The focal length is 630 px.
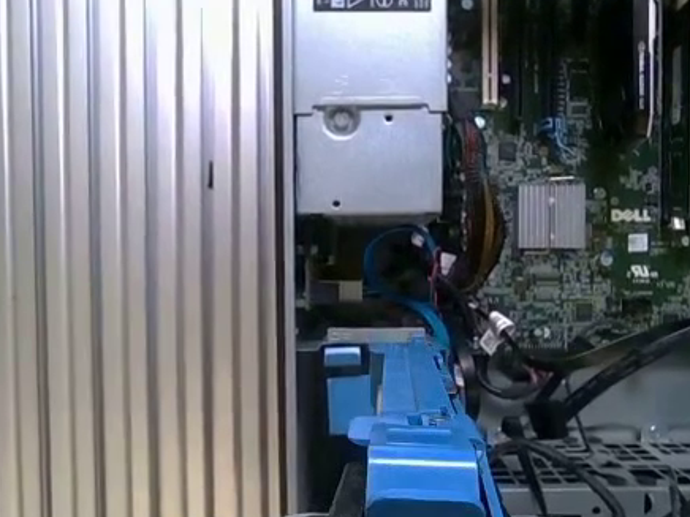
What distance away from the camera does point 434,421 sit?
14.4 centimetres

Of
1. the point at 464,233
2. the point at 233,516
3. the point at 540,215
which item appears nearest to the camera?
the point at 464,233

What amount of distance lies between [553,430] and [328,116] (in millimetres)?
156

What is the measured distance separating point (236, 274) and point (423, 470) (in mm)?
343

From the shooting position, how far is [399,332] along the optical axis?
0.918 feet

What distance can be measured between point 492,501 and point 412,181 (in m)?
0.171

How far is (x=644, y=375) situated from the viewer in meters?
0.419

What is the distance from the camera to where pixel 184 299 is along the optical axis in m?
0.442

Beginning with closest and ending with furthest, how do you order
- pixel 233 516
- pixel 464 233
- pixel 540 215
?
pixel 464 233 → pixel 540 215 → pixel 233 516

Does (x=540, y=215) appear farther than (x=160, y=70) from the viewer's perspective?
No

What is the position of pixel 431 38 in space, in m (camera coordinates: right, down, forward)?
(0.037, -0.093, 0.268)

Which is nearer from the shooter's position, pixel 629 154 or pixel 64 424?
pixel 629 154

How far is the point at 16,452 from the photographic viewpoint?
1.453ft

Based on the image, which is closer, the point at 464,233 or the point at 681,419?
the point at 464,233

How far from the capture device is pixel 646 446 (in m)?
0.404

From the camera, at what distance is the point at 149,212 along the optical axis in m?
0.445

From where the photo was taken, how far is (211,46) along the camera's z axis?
445 millimetres

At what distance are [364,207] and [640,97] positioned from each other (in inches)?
6.96

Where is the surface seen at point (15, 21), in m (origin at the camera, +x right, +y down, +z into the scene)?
(-0.229, -0.165, 0.447)

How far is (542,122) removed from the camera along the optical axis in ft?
1.309

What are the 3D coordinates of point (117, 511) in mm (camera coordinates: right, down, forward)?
(-162, 180, 438)

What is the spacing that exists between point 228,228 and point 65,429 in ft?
0.601

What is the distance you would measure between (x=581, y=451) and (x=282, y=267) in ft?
0.822
